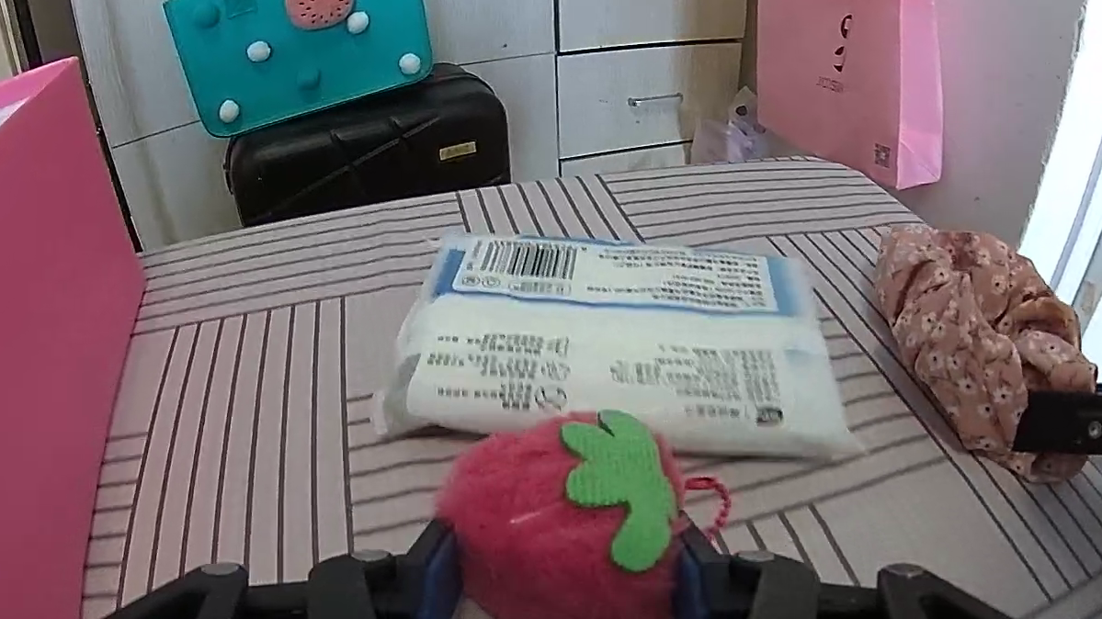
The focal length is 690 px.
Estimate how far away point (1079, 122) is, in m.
0.504
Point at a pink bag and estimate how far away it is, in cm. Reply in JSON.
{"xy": [850, 67], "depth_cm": 70.5}
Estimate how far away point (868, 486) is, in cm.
18.0
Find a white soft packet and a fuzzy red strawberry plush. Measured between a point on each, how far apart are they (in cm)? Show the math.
White soft packet: pixel (617, 350), depth ~ 19.4 cm
Fuzzy red strawberry plush: pixel (567, 524), depth ~ 11.7 cm
Difference across the image ~ 3.6 cm
Depth difference = 19.4 - 11.7 = 7.7 cm
Distance = sqrt(difference across the image**2 + depth difference**2) = sqrt(3.6**2 + 7.7**2) = 8.5 cm
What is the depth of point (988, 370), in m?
0.176
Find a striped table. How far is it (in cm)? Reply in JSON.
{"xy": [231, 388], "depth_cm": 21.3}
